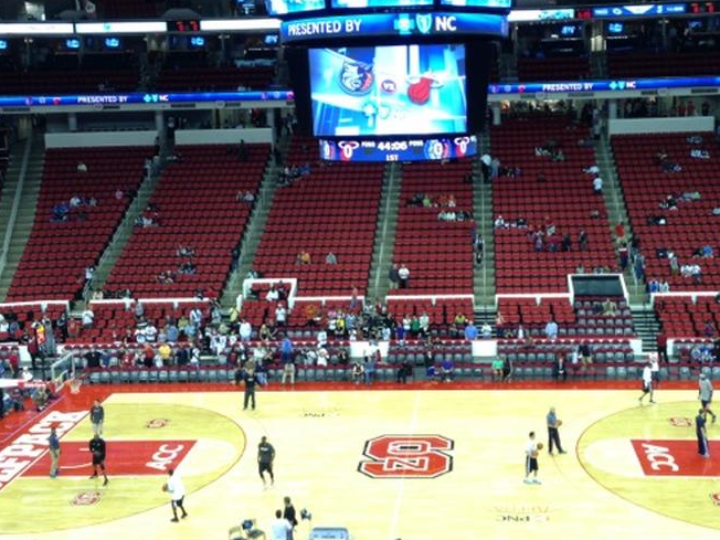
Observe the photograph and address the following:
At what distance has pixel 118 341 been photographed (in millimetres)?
33131

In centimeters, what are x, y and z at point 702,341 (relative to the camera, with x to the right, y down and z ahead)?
(1090, 229, 3059)

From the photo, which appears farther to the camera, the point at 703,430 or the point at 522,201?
the point at 522,201

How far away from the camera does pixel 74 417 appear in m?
28.2

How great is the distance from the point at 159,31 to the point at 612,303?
72.0 ft

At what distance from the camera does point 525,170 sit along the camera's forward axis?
41.2m

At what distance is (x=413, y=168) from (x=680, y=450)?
21763 mm

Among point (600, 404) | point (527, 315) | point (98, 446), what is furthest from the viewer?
point (527, 315)

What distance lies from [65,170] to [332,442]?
79.6 feet

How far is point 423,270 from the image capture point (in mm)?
35969

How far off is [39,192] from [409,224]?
54.0 feet

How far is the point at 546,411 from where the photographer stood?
26.9 m

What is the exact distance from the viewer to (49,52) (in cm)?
4681

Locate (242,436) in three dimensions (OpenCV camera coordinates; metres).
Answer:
(-3.07, 4.35, 25.83)

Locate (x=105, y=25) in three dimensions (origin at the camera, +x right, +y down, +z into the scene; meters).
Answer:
(-10.63, -10.21, 40.71)

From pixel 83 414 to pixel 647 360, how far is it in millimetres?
16882

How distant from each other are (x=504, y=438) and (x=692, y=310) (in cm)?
1117

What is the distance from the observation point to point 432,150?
68.8ft

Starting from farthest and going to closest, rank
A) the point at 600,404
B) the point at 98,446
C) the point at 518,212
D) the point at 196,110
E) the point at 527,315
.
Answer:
the point at 196,110 > the point at 518,212 > the point at 527,315 > the point at 600,404 > the point at 98,446

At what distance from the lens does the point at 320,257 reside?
37309 millimetres

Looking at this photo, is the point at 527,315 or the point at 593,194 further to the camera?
the point at 593,194

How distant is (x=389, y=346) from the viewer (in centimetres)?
3184

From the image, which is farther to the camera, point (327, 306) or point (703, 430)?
point (327, 306)
